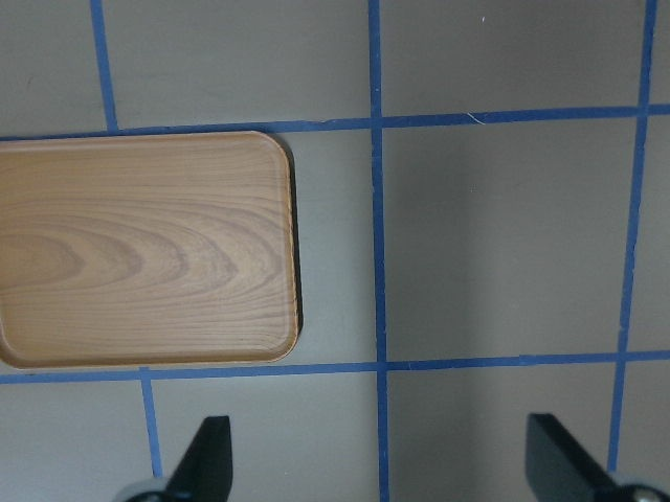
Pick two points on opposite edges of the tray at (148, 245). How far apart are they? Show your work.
True span ≈ 22.4 cm
Edges: (143, 136), (150, 362)
Apparent span = sqrt((150 - 143)^2 + (362 - 136)^2) = 226 px
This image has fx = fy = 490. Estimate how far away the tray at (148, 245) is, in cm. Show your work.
Depth = focal length * true span / apparent span = 490 * 22.4 / 226 = 48.6 cm
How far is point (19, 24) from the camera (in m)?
0.430
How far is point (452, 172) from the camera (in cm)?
45.4
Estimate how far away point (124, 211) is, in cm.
46.3
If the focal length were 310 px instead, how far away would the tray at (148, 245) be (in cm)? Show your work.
Depth = focal length * true span / apparent span = 310 * 22.4 / 226 = 30.7 cm
